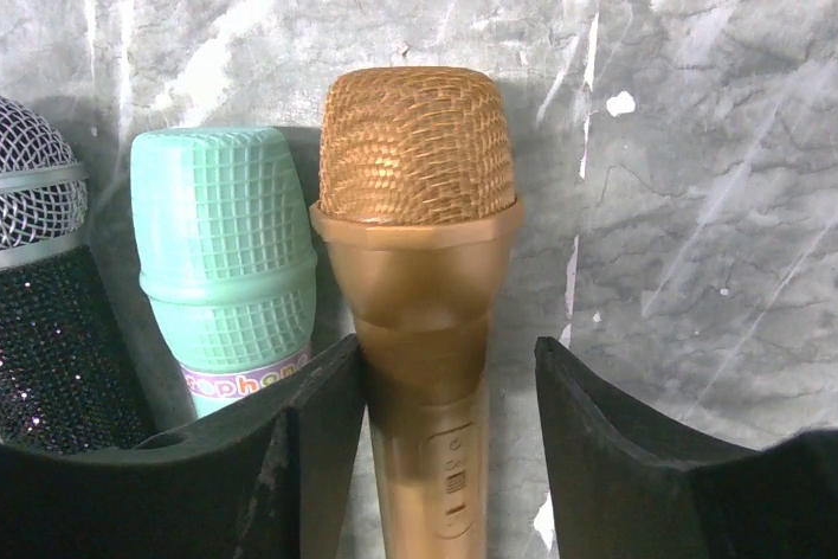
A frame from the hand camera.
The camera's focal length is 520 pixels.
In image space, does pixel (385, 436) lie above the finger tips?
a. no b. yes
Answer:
a
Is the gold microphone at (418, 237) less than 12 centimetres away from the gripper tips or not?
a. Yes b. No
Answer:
a
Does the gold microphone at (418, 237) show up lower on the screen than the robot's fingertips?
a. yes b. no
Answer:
b
